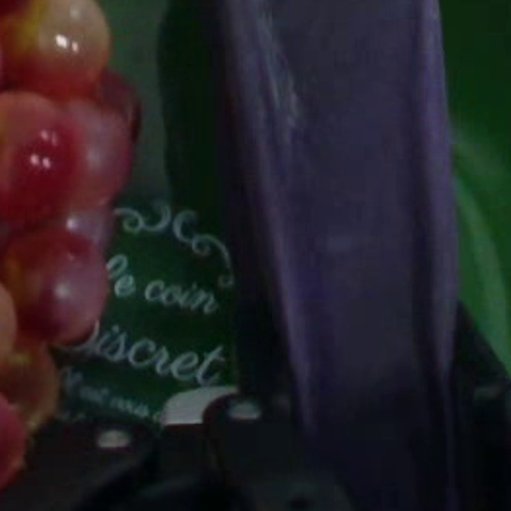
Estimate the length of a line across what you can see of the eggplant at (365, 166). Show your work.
Physical size ~ 3.4 cm
Endpoints: (227, 182), (449, 157)
Apparent size = sqrt((449 - 227)**2 + (182 - 157)**2) = 223 px
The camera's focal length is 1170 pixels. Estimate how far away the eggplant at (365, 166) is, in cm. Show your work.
Distance = focal length * physical size / apparent size = 1170 * 3.4 / 223 = 17.8 cm
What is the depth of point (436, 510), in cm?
17.1
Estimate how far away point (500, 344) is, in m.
0.236
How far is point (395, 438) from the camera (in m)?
0.171
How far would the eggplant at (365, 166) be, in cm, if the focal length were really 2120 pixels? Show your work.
Distance = focal length * physical size / apparent size = 2120 * 3.4 / 223 = 32.3 cm
